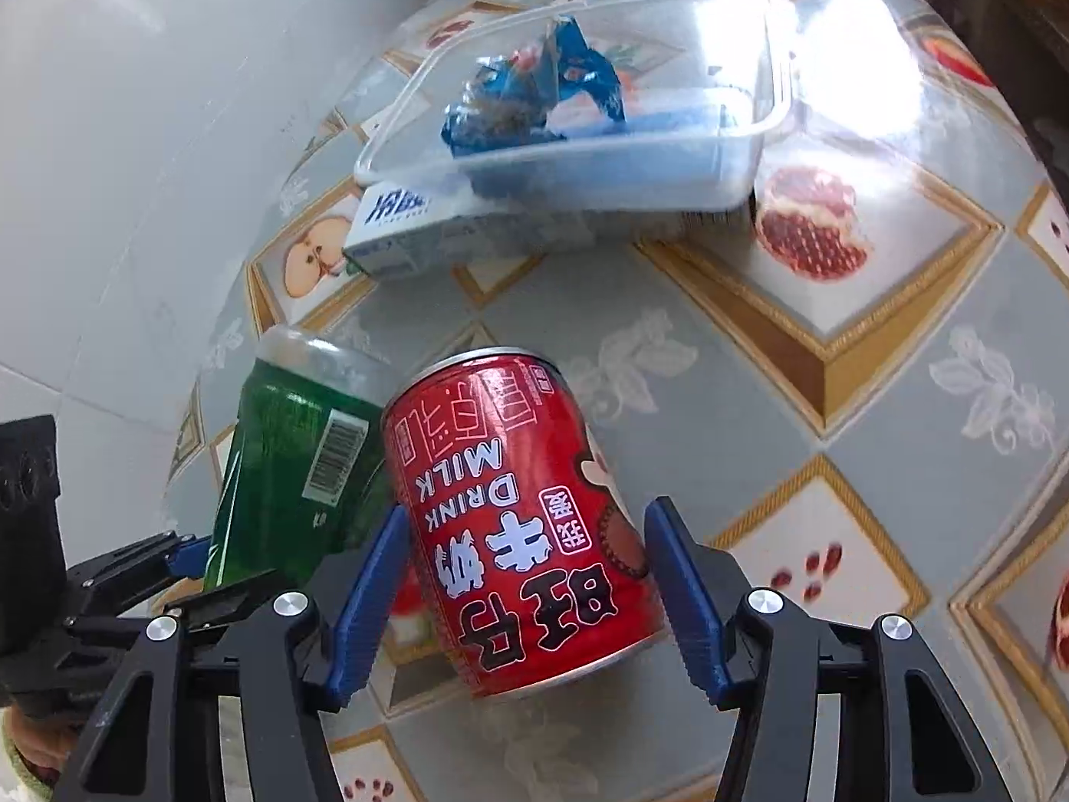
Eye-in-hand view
Operator: Can I get the width of the red can (mm)? Use a full sentence.
Robot: The true width of the red can is 55 millimetres.
Operator: Tell me the distance from the camera to the red can. [mm] Use a full sentence.
Robot: From the lens, the red can is about 99 millimetres away.
